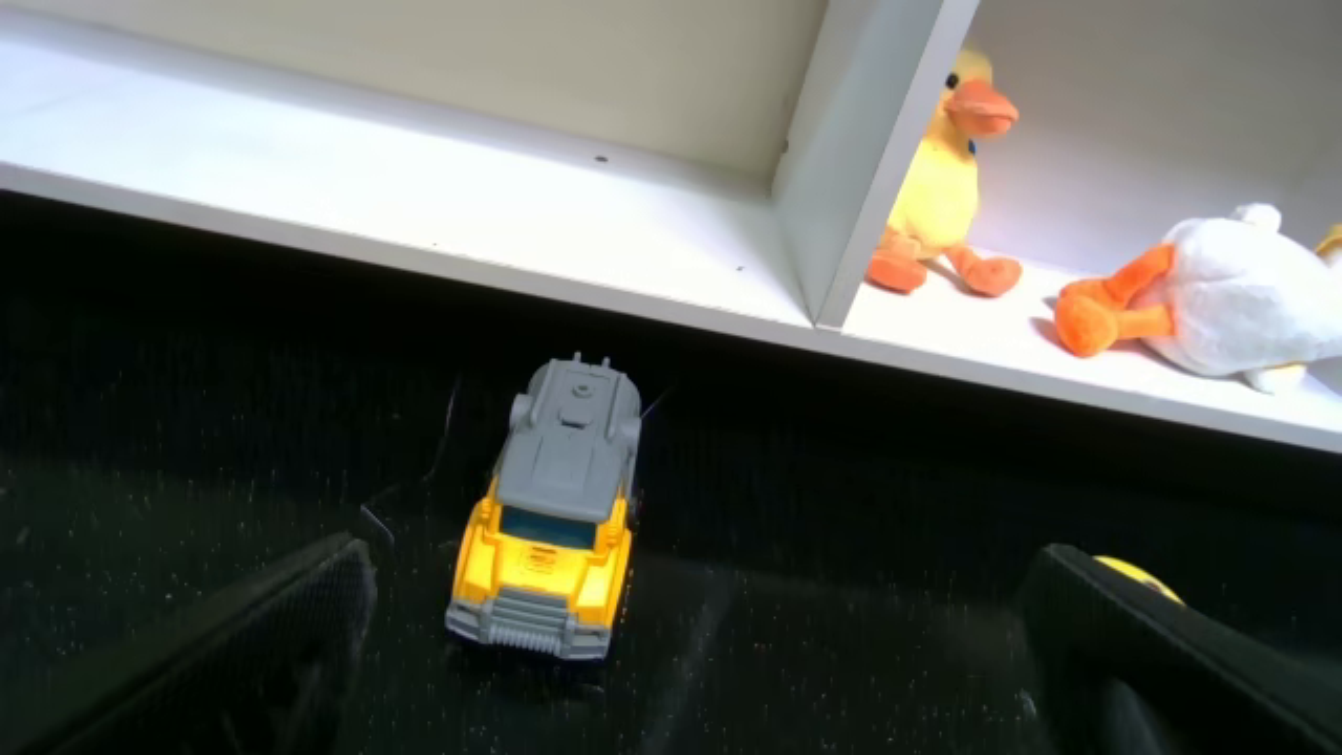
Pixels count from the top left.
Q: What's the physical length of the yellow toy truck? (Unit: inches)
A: Maybe 4in.
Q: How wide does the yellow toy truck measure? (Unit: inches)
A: Best guess: 2in.
